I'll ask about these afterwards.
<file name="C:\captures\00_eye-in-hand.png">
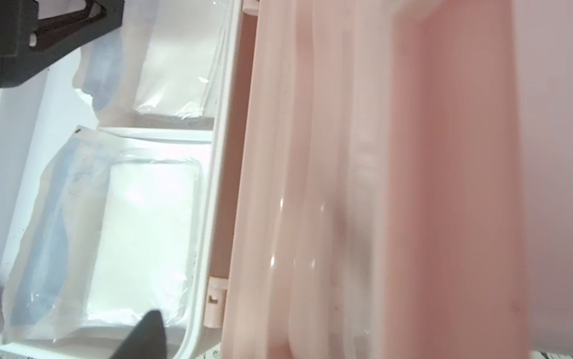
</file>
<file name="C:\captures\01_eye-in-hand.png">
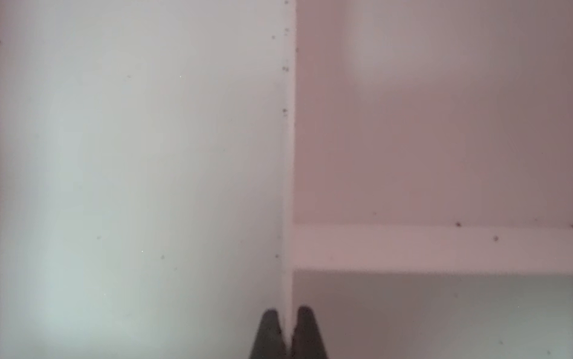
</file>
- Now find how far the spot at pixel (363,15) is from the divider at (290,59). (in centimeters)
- 2.1cm
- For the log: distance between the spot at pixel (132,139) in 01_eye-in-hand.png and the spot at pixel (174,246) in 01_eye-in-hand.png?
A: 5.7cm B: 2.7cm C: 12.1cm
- B
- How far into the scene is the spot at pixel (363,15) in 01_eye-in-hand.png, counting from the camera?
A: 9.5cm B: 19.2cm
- A
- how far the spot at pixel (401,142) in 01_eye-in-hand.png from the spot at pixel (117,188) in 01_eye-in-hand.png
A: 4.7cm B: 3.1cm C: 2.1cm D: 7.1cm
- D
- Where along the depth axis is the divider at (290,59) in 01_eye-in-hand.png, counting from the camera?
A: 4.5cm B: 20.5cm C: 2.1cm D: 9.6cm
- D
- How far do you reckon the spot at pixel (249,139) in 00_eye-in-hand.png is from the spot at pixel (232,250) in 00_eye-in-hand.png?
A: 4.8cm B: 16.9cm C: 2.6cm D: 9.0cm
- A
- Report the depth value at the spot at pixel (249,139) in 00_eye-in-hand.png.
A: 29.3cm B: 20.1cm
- B
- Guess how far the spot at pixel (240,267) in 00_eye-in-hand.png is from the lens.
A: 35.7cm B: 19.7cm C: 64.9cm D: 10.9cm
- B
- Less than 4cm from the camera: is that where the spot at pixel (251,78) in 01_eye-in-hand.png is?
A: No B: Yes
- A
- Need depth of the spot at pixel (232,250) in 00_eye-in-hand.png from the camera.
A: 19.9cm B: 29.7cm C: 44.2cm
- A
